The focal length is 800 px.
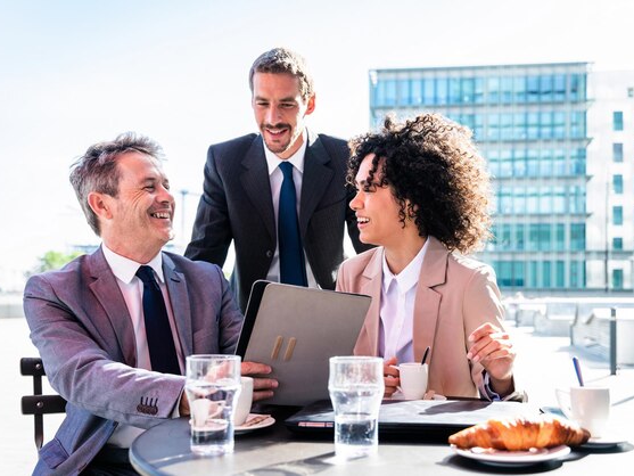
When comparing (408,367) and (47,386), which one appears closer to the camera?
(408,367)

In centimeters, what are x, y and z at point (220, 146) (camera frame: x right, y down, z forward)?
(-40, -38, 332)

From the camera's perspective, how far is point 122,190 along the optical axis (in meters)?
2.28

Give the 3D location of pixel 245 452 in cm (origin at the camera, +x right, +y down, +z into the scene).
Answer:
(-12, 37, 140)

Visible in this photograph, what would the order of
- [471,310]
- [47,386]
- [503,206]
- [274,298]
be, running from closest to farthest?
[274,298] < [471,310] < [47,386] < [503,206]

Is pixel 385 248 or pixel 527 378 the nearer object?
pixel 385 248

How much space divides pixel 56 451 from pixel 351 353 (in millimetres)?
792

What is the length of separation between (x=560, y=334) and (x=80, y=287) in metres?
16.6

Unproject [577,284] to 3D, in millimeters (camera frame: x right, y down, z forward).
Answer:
(14159, 2505, 43851)

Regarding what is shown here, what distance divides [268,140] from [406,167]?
80cm

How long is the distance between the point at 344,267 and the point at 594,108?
151 ft

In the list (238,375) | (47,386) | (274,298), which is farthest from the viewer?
(47,386)

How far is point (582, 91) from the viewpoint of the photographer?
147 ft

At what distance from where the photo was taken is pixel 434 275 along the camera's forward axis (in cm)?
229

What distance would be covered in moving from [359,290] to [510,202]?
141ft

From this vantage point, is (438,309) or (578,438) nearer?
(578,438)

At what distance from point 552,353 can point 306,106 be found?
10.4 metres

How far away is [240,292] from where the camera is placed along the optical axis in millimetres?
3311

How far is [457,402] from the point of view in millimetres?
1727

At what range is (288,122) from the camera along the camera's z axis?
9.81 feet

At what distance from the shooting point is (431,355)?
2249 mm

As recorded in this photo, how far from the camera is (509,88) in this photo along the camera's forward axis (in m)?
44.8

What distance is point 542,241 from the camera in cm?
4401
